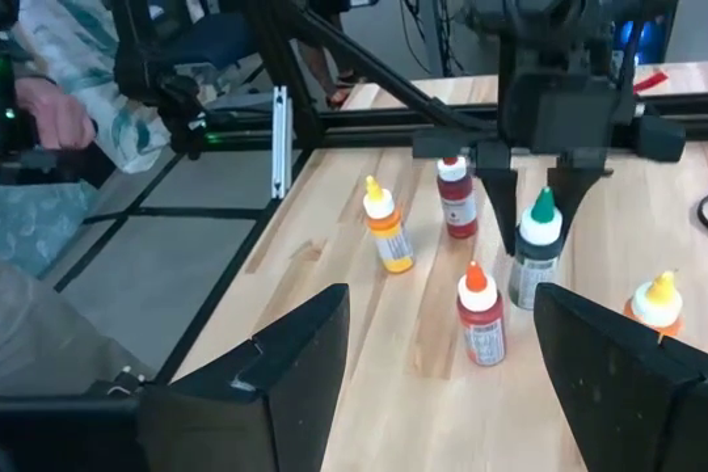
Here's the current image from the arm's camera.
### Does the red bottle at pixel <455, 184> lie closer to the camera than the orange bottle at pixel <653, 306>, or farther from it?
farther

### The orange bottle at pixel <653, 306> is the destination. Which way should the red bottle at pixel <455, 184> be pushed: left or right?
right

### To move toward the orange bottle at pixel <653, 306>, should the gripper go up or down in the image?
down

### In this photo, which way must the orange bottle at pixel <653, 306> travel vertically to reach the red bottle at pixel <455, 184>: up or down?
up

